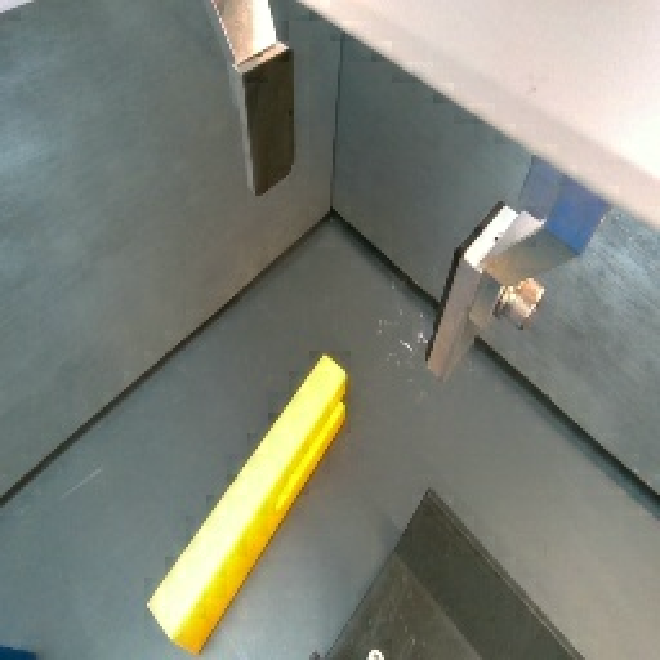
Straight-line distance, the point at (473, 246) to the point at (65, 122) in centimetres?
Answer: 30.2 cm
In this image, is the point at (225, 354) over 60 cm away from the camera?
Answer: no
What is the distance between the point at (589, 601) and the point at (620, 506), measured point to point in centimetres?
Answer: 6.0 cm
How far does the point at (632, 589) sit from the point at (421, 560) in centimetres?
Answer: 13.7 cm
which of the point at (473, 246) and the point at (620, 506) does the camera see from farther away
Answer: the point at (620, 506)
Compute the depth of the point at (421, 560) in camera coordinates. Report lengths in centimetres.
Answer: 25.1 cm
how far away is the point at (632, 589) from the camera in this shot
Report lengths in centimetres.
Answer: 25.6 cm
